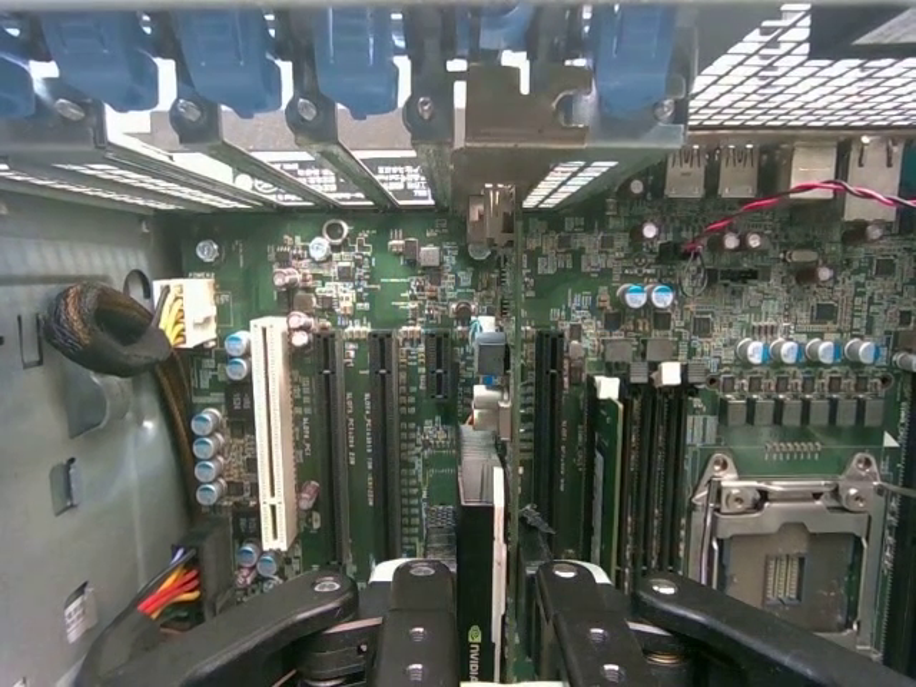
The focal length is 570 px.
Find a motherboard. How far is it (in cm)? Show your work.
Pixel: (692, 414)
Endpoints: (198, 433), (906, 413)
Apparent size = √((906 − 198)² + (433 − 413)²) = 708 px
Real size ≈ 27.0 cm
Depth = focal length × real size / apparent size = 570 × 27.0 / 708 = 21.7 cm
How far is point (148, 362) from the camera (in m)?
0.163
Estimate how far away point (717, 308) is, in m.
0.209
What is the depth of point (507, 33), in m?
0.086
